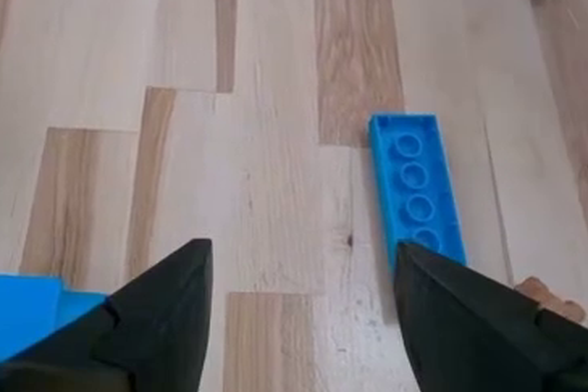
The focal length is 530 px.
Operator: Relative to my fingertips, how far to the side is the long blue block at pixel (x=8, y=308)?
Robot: Looks like 98 mm left.
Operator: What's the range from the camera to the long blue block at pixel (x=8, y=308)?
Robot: Somewhere near 184 mm.
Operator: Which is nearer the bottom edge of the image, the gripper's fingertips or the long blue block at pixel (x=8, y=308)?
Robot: The long blue block at pixel (x=8, y=308) is nearer the bottom of the image than the gripper's fingertips.
